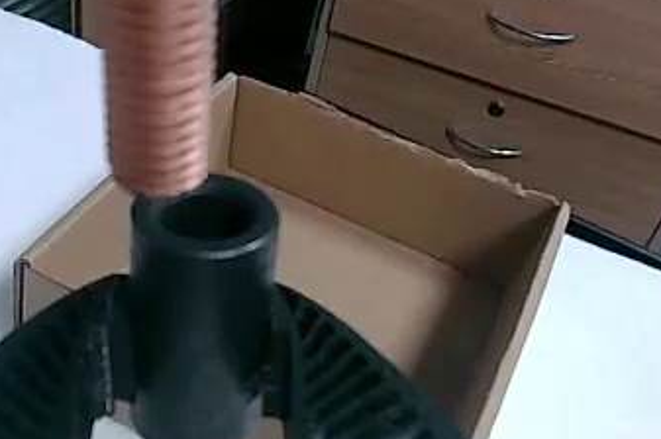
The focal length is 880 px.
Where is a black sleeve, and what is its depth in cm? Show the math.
Position in the image: (204, 322)
Edge pixels: (133, 316), (274, 320)
Size in pixels = √((274 - 133)² + (320 - 316)²) = 141 px
Physical size ≈ 2.0 cm
Depth = focal length × physical size / size in pixels = 880 × 2.0 / 141 = 12.5 cm
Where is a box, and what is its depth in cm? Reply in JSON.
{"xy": [405, 236], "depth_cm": 39.6}
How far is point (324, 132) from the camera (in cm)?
39.2
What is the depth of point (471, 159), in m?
1.30
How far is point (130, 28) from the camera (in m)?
0.07
